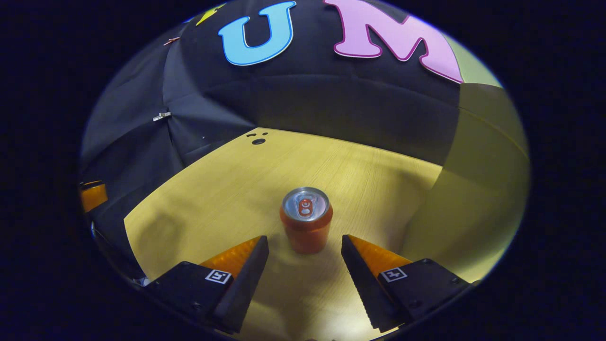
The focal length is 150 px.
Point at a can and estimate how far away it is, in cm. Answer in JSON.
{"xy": [306, 209], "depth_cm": 15.3}
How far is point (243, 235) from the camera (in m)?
0.24
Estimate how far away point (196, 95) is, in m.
0.50
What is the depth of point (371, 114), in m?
0.35
